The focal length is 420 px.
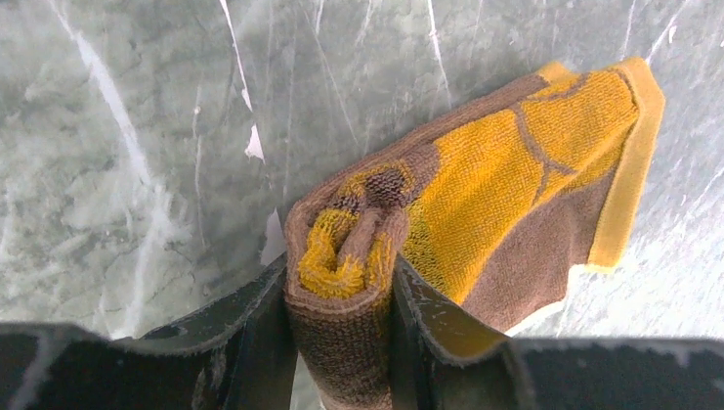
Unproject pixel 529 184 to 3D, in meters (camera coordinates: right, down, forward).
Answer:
(0.065, -0.008, 0.163)

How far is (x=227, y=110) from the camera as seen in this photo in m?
0.124

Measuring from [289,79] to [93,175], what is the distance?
0.201 ft

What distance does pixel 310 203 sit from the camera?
143mm

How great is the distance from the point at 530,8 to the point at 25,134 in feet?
0.602

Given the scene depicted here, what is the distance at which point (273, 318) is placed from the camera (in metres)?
0.100

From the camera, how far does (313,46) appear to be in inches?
5.19

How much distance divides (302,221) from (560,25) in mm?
150

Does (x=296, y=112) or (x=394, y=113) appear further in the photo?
(x=394, y=113)

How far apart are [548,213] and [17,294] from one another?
0.194 m

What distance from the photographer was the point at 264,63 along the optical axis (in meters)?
0.125

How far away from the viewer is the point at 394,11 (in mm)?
143

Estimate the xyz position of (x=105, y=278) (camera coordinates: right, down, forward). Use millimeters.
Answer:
(-74, 21, 120)

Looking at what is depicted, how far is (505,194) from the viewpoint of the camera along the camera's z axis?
0.530 feet

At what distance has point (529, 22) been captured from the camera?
0.590 ft

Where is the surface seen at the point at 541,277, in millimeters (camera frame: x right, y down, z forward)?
(86, 34, 201)

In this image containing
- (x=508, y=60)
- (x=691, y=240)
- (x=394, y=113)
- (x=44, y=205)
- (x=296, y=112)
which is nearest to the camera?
(x=44, y=205)

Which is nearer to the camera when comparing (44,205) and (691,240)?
(44,205)

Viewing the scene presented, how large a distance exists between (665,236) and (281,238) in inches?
13.02

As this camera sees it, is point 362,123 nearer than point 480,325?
No

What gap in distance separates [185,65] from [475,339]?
0.100 m

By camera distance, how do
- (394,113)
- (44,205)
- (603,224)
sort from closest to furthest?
(44,205)
(394,113)
(603,224)

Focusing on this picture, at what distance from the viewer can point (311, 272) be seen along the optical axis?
116 millimetres
